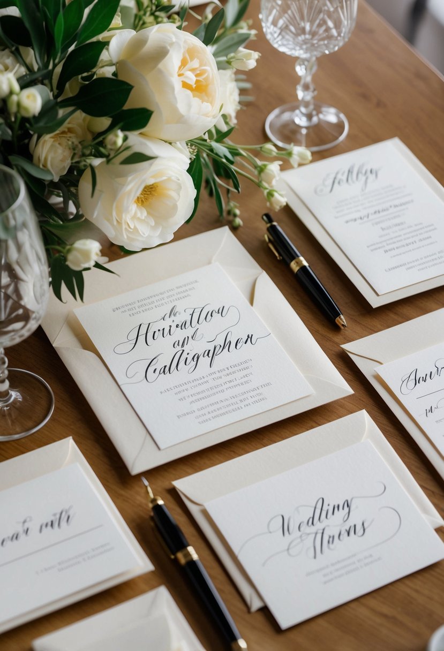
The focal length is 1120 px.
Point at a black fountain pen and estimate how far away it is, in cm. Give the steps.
Pixel: (301, 271)
Edges: (262, 214), (343, 327)
Span in pixels = √((343 - 262)² + (327 - 214)²) = 139 px
True span ≈ 11.4 cm
Distance from the camera = focal length × true span / span in pixels = 1120 × 11.4 / 139 = 91.9 cm
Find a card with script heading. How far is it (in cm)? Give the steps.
Pixel: (192, 355)
Edges: (75, 310), (307, 394)
Span in pixels = √((307 - 75)² + (394 - 310)²) = 247 px
True span ≈ 19.1 cm
Distance from the camera = focal length × true span / span in pixels = 1120 × 19.1 / 247 = 86.6 cm
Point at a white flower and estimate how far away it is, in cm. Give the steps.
Pixel: (140, 195)
Edges: (91, 220), (188, 163)
Span in pixels = √((188 - 91)² + (220 - 163)²) = 113 px
True span ≈ 8.1 cm
Distance from the camera = focal length × true span / span in pixels = 1120 × 8.1 / 113 = 80.3 cm
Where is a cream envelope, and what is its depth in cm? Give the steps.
Pixel: (159, 271)
Edges: (58, 352), (308, 333)
Span in pixels = √((308 - 58)² + (352 - 333)²) = 251 px
True span ≈ 19.6 cm
Distance from the camera = focal length × true span / span in pixels = 1120 × 19.6 / 251 = 87.5 cm
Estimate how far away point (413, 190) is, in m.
0.997
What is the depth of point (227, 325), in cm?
88.3
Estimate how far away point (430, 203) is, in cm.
98.5
